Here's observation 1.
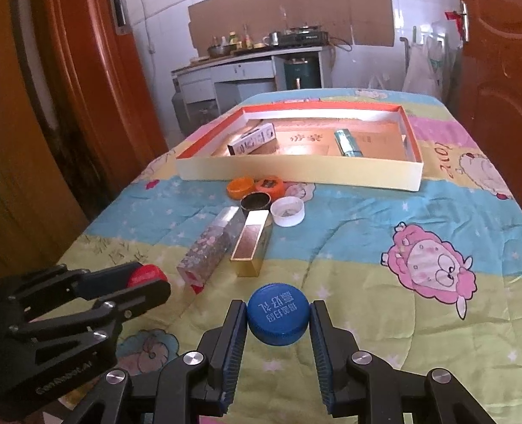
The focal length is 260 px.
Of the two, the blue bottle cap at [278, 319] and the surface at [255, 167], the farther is the surface at [255, 167].
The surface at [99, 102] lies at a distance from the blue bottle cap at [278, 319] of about 40.3 cm.
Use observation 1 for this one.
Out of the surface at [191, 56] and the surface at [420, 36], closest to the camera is the surface at [420, 36].
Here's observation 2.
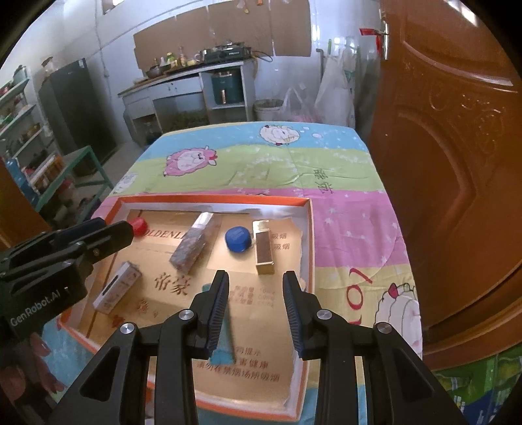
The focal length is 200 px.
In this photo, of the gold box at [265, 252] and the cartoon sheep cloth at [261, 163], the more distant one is the cartoon sheep cloth.
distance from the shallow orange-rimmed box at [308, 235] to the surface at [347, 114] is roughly 119.5 cm
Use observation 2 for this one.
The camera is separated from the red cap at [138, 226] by 25.5 cm.
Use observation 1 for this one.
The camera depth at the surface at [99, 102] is 32.6 cm.
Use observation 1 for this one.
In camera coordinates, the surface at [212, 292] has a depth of 19.2 cm.
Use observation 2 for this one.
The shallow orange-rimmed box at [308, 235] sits 21.0 cm from the camera.
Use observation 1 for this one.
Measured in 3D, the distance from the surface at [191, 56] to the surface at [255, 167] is 256.6 cm.
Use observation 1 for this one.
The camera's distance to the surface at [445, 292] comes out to 14.5 cm.
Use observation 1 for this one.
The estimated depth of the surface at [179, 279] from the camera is 20.9 cm.
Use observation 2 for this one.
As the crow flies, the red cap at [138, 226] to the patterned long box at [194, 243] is 11.1 cm.
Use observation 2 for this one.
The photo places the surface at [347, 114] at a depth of 103.3 cm.
